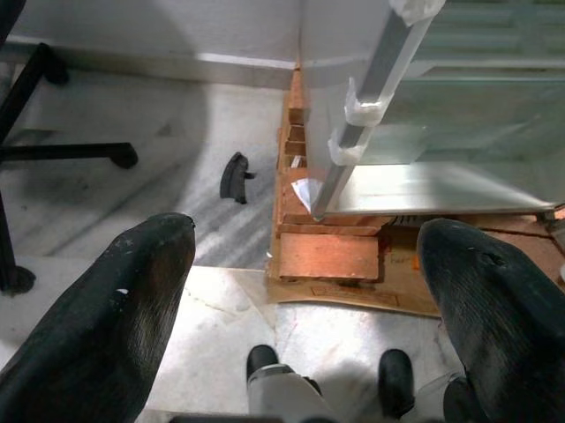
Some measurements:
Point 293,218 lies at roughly 65 cm from the camera.
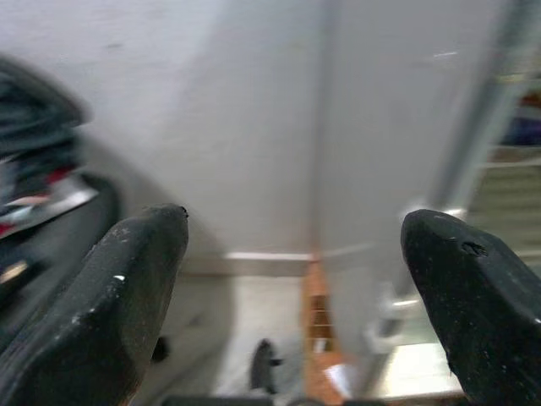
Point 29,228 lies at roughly 52 cm from the camera.
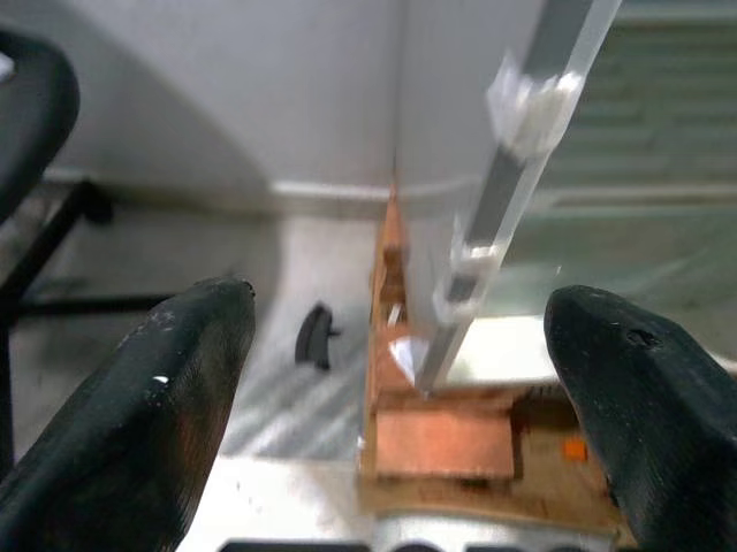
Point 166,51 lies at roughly 69 cm from the camera.
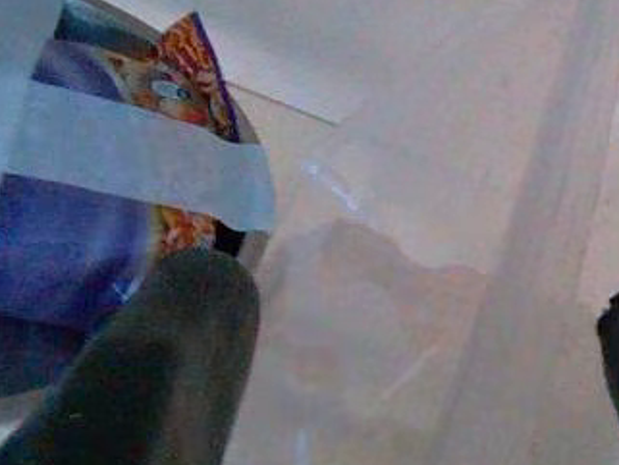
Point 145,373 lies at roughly 7 cm from the camera.
